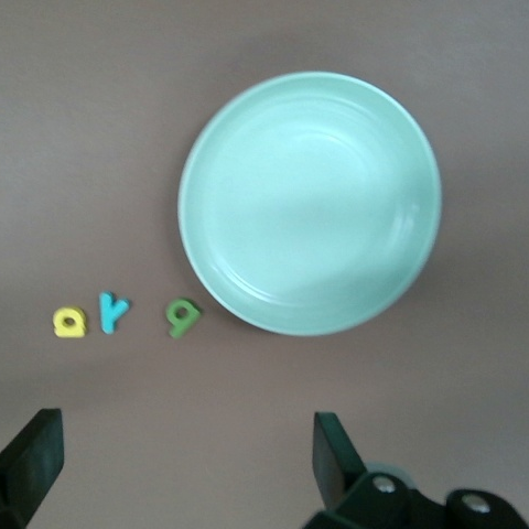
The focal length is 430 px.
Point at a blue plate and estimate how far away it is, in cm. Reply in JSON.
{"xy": [309, 201], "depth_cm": 34.2}
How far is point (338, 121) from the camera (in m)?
0.324
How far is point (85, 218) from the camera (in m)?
0.347
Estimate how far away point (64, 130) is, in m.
0.331
